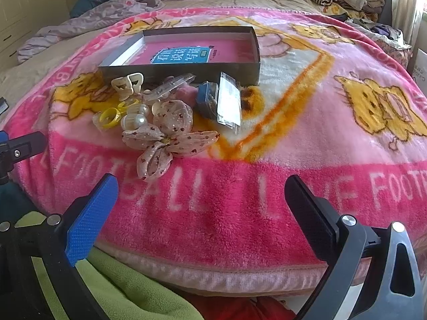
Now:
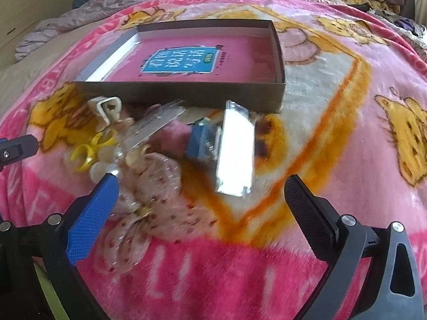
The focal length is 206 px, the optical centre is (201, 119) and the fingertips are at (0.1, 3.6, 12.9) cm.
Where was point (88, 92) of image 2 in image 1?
[110, 75]
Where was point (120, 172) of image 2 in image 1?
[145, 120]
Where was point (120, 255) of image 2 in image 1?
[149, 169]
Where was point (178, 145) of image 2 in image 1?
[189, 99]
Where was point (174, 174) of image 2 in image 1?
[189, 112]
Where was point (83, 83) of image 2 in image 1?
[107, 67]
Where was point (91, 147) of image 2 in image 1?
[118, 109]
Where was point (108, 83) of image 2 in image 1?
[128, 66]
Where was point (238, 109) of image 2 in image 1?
[229, 78]
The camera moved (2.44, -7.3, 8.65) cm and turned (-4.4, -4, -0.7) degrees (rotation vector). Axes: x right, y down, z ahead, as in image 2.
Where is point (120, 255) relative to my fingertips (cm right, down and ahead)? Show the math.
Same point in image 1: (149, 169)
Lens distortion: too large to triangulate
Depth ≈ 12.9 cm
Right of the camera ≈ -6.5 cm
Down from the camera ≈ 10.9 cm
Offset = (right, down, depth) − fingertips = (-6.5, 10.9, 12.9) − (0.1, 3.6, 12.9) = (-6.6, 7.3, 0.0) cm
If I closed now, would that point be between the fingertips? no
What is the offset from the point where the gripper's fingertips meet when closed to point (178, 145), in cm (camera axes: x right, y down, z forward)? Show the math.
Same point in image 1: (189, 99)
Lens distortion: small
Corrected for the turn = (189, 99) rotated by (4.4, 4, 0.7) degrees = (204, 83)
Shift in y = 83 − 145 = -62 px
Pixels from centre = 83 − 119 = -36 px
Depth = (focal length × move down − pixels from centre × move ahead) ÷ shift = (206 × (-7.3) − (-36) × 8.65) ÷ (-62) = (-1503.8 − (-311.4)) ÷ (-62) = -1192.4 ÷ (-62) = 19.2 cm
Right of the camera = (x − centre x) × depth ÷ focal length = (178 − 201) × 19.2 ÷ 206 = -2.1 cm
Down from the camera = (y − centre y) × depth ÷ focal length = (145 − 119) × 19.2 ÷ 206 = 2.4 cm
Offset = (right, down, depth) − fingertips = (-2.1, 2.4, 19.2) − (0.1, 3.6, 12.9) = (-2.2, -1.2, 6.3) cm
If I closed now, would that point be between the fingertips? no
